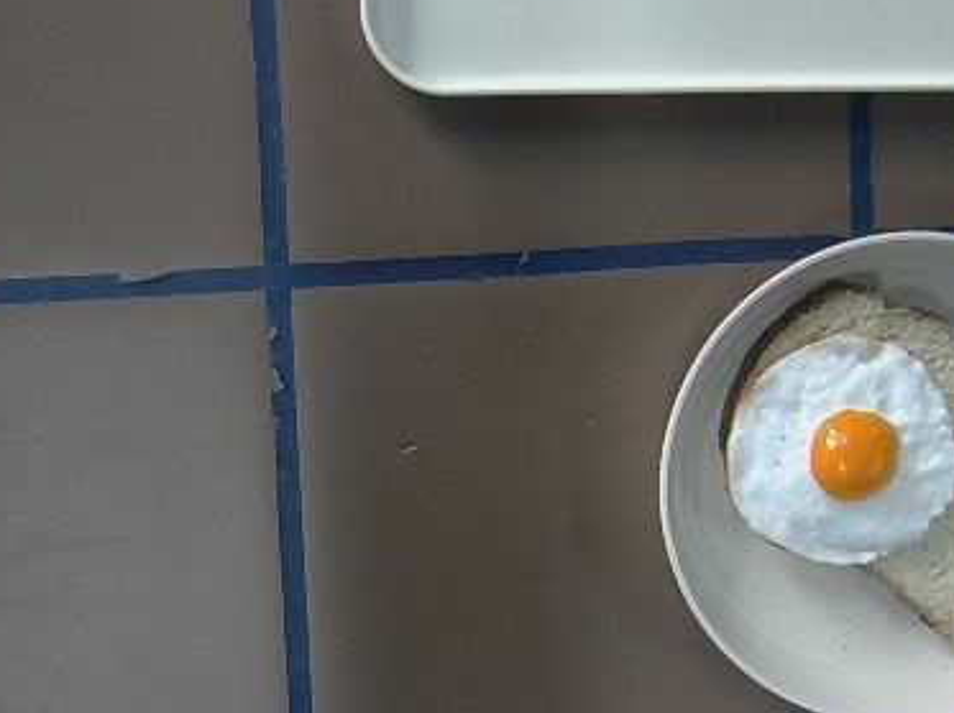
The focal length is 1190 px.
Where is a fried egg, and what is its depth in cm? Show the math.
Pixel: (842, 456)
Edges: (736, 505), (945, 401)
Size in pixels = sqrt((945 - 736)**2 + (505 - 401)**2) = 233 px
Real size ~ 9.1 cm
Depth = focal length * real size / size in pixels = 1190 * 9.1 / 233 = 46.5 cm
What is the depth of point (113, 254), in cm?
48.1
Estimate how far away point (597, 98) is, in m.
0.479
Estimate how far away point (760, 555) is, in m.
0.493
